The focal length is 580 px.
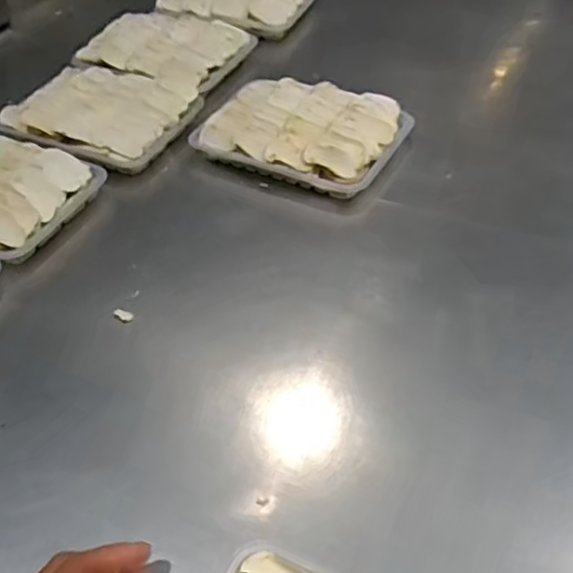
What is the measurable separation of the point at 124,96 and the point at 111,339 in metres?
0.30

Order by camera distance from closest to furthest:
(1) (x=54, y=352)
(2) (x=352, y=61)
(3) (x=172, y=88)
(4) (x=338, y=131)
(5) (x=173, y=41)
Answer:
(1) (x=54, y=352) → (4) (x=338, y=131) → (3) (x=172, y=88) → (5) (x=173, y=41) → (2) (x=352, y=61)

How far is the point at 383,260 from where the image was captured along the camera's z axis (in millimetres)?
545

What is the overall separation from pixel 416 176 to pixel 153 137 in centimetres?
24.9

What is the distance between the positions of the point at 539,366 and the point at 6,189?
19.93 inches

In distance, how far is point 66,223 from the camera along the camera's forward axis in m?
0.52

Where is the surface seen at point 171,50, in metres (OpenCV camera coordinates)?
(-0.131, -0.255, 0.686)

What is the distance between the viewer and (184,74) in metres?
0.65

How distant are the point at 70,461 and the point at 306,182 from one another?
32.0cm

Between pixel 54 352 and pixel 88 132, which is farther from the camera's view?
pixel 88 132

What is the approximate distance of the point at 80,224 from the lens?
0.53m

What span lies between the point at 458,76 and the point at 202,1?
33.3 centimetres

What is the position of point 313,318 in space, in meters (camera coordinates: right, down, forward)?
(0.022, 0.031, 0.532)

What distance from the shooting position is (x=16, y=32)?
809 mm

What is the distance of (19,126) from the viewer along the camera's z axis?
1.958 feet

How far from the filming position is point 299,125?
0.57 m

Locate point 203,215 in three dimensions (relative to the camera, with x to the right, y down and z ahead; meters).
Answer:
(-0.076, -0.061, 0.529)

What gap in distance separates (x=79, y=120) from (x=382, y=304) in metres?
0.34

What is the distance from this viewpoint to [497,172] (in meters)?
0.59

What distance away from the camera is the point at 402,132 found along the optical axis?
57.8 cm

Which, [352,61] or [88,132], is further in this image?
[352,61]

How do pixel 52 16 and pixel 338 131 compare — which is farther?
pixel 52 16

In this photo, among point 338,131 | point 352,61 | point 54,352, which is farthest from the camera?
point 352,61
